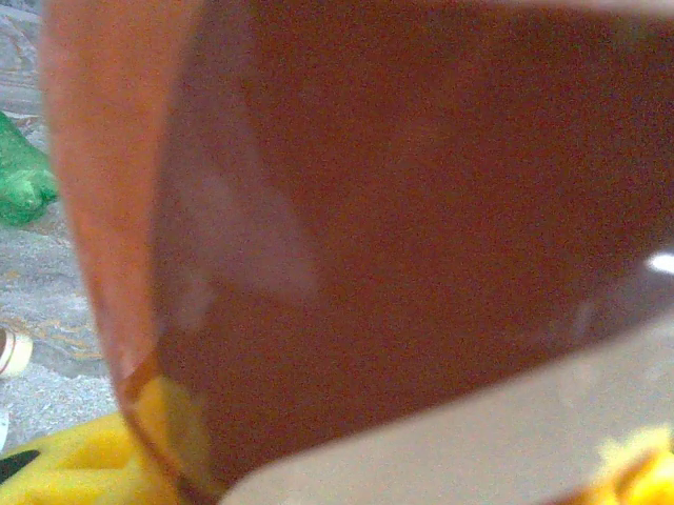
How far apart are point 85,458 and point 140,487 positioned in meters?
0.02

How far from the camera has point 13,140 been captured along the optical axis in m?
0.30

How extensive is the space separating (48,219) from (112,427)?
0.36 metres

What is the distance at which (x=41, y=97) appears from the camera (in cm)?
39.0

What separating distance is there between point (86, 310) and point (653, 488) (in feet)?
1.32

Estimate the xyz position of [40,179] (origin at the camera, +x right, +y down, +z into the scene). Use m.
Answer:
(-0.232, -0.057, 0.315)

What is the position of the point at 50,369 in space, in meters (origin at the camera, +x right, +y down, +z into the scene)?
(-0.231, 0.092, 0.324)

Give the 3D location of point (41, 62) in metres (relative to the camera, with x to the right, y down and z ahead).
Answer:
(-0.295, -0.187, 0.401)

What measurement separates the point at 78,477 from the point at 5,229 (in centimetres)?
36.7

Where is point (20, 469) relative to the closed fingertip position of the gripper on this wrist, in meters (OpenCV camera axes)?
(-0.048, -0.003, -0.033)

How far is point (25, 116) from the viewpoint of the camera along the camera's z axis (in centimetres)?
37.3

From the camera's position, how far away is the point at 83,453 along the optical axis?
0.214 ft

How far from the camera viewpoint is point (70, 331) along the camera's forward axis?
0.34m

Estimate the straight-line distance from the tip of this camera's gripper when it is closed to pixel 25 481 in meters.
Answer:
0.06

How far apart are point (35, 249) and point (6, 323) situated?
6.4cm

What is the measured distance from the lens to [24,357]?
11.42 inches

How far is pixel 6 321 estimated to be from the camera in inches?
12.35

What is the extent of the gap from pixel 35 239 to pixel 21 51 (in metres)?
0.19

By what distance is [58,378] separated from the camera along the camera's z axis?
326 millimetres

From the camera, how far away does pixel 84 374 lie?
34.1cm
